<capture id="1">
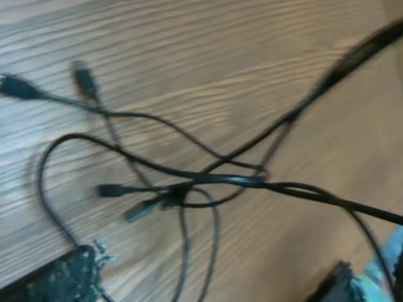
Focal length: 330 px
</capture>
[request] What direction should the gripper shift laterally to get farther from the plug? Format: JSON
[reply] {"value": "right"}
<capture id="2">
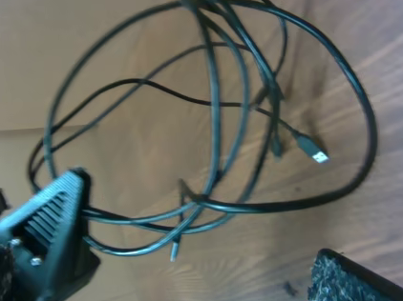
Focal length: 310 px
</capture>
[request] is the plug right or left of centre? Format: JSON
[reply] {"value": "right"}
